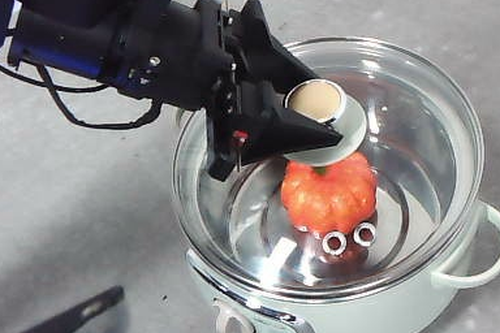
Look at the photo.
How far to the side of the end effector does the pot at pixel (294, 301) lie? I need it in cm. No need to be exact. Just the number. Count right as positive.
-3
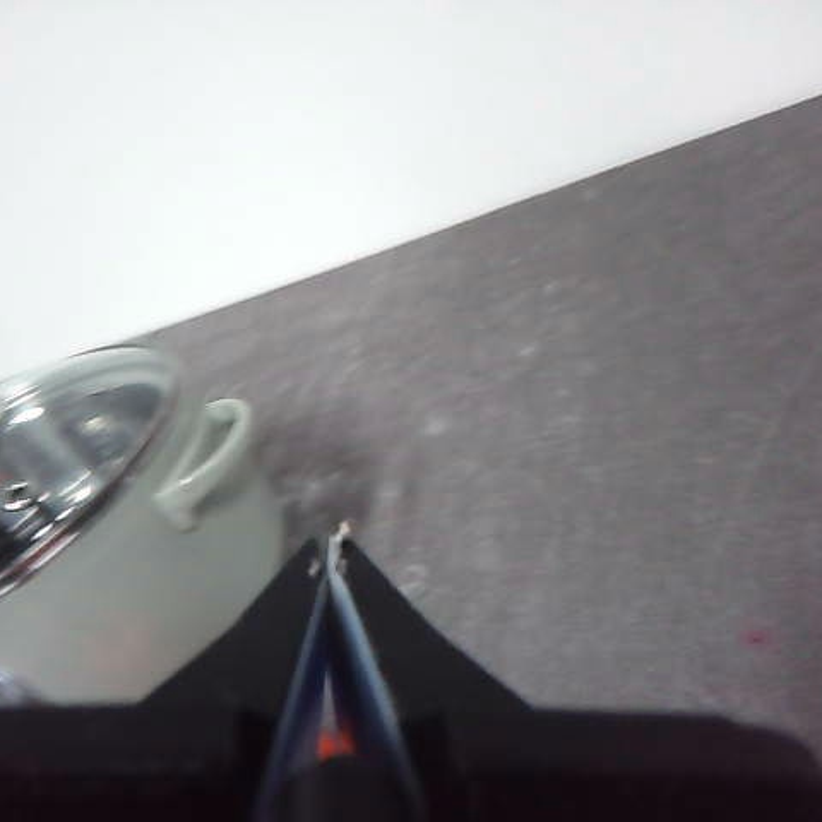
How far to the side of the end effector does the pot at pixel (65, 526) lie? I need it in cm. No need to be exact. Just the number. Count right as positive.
-11
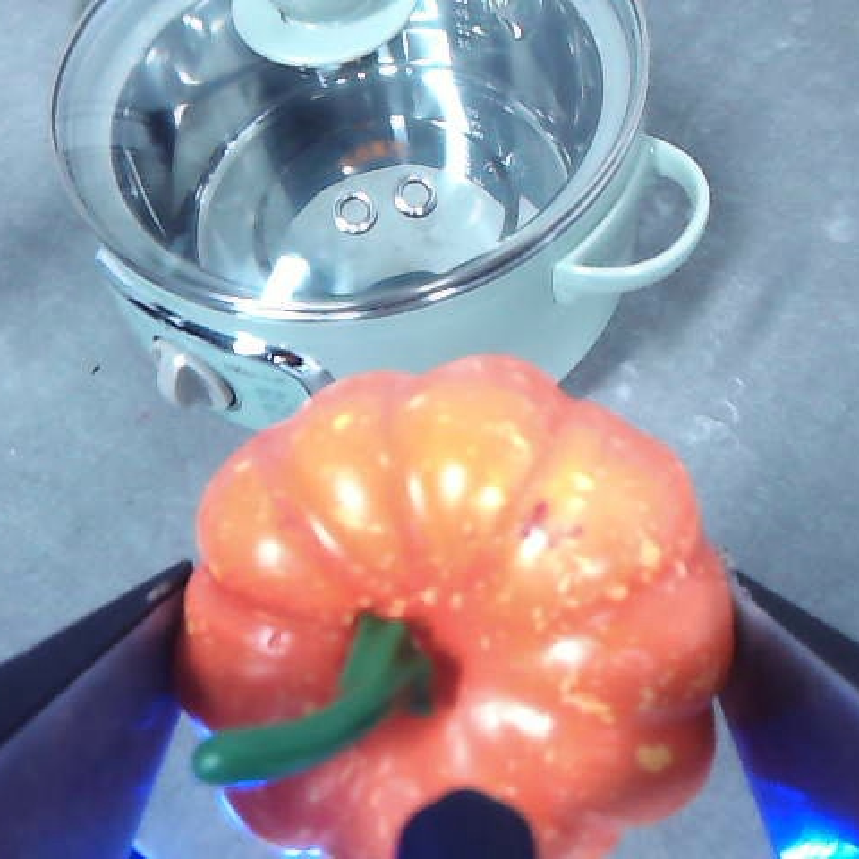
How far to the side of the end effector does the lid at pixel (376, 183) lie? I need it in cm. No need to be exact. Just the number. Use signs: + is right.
-4
